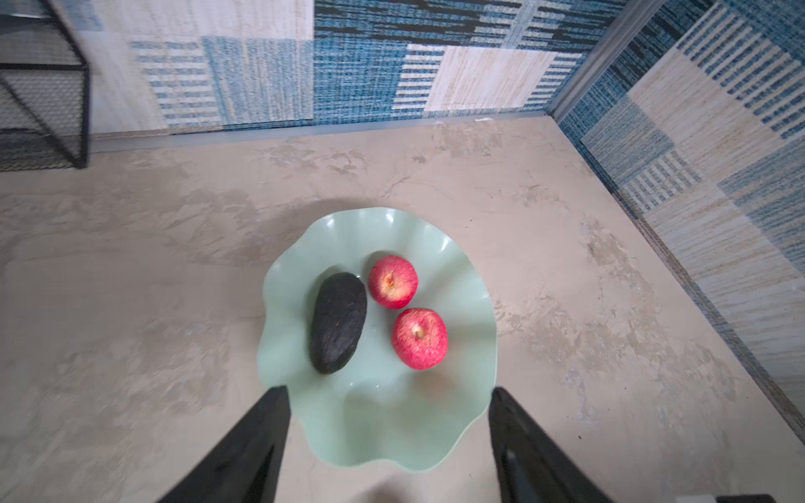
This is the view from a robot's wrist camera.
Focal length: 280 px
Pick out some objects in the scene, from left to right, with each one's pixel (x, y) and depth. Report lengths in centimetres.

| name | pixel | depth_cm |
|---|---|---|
| black avocado | [339, 315] | 26.9 |
| light green scalloped bowl | [376, 407] | 27.7 |
| red apple | [393, 282] | 29.9 |
| red apple | [420, 338] | 27.9 |

